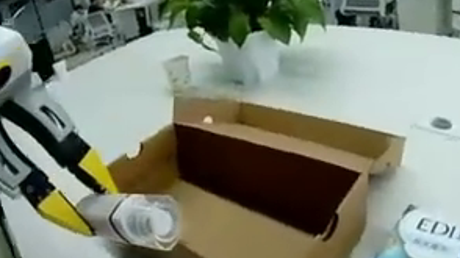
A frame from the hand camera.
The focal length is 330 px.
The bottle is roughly 3.1 cm across.
